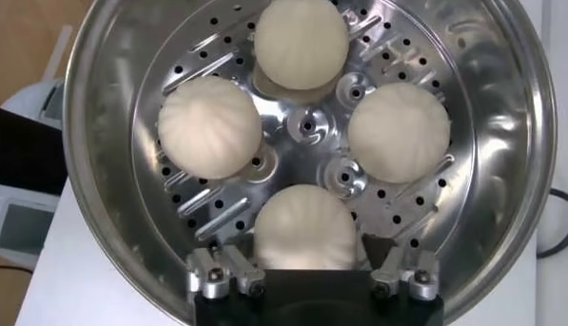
**what's the real distance the spot at pixel (x=291, y=190) to the spot at pixel (x=499, y=105)
Reply in plain English.**
The spot at pixel (x=291, y=190) and the spot at pixel (x=499, y=105) are 6.3 inches apart.

**Depth comparison between the spot at pixel (x=558, y=296) and the spot at pixel (x=134, y=103): which is farther? Reply in plain English.**
Out of the spot at pixel (x=558, y=296) and the spot at pixel (x=134, y=103), the one further from the camera is the spot at pixel (x=558, y=296).

**Estimate the distance between the camera and the spot at pixel (x=136, y=313). Reply in plain English.**
The camera is separated from the spot at pixel (x=136, y=313) by 14.3 inches.

**Let me check the distance from the spot at pixel (x=369, y=156) to the spot at pixel (x=134, y=103). Reply in plain English.**
Going straight from the spot at pixel (x=369, y=156) to the spot at pixel (x=134, y=103) covers 7.4 inches.

**how far away is the spot at pixel (x=558, y=296) from the spot at pixel (x=136, y=313)
Reply in plain English.**
The actual distance between the spot at pixel (x=136, y=313) and the spot at pixel (x=558, y=296) is close to 19.5 inches.

**Camera-to-spot at pixel (x=369, y=156) range? Reply in plain English.**
The spot at pixel (x=369, y=156) is at a depth of 9.0 inches.

**I want to know how far the spot at pixel (x=291, y=190) is from the camera. Reply in plain English.**
The spot at pixel (x=291, y=190) lies at roughly 9.5 inches from the camera.

**What's the distance to the spot at pixel (x=499, y=105) from the camera position? Reply in plain English.**
The camera is separated from the spot at pixel (x=499, y=105) by 8.3 inches.

